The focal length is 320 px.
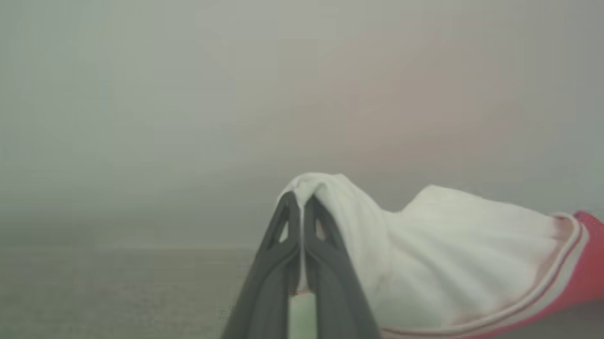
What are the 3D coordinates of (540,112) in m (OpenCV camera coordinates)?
(0.293, -0.070, 0.368)

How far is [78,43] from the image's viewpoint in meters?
0.322

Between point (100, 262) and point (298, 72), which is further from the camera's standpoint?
point (298, 72)

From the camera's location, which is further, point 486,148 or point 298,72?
point 486,148

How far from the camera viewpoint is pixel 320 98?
14.03 inches

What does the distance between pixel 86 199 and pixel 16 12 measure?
207 mm

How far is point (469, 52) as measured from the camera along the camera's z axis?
1.075ft

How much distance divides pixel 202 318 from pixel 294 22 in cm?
27.3

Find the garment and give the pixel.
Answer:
(472, 257)

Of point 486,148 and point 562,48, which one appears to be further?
point 486,148

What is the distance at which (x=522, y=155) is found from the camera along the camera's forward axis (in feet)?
1.311

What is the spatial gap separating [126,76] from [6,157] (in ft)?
0.596

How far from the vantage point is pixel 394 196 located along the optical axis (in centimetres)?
43.4

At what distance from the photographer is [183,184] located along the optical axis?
15.85 inches

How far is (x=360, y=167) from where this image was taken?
0.407 meters

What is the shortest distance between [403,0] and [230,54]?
18.1cm

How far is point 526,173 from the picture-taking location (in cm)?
41.3

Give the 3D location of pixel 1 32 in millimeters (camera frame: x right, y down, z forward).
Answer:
(-302, -138, 315)
